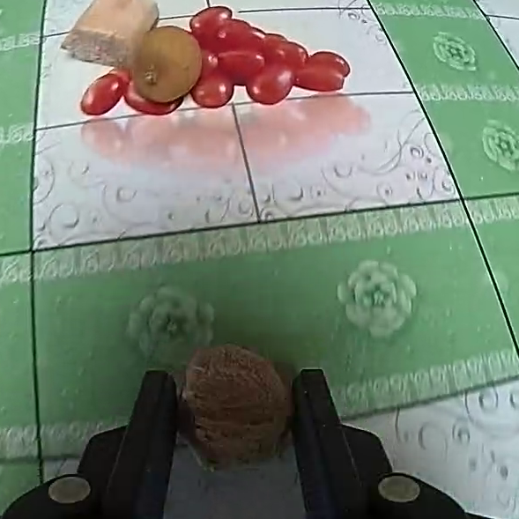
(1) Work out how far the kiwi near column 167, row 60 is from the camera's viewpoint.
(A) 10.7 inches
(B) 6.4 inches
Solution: B
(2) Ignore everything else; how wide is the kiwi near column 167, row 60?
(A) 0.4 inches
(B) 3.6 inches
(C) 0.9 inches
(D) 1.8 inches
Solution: C
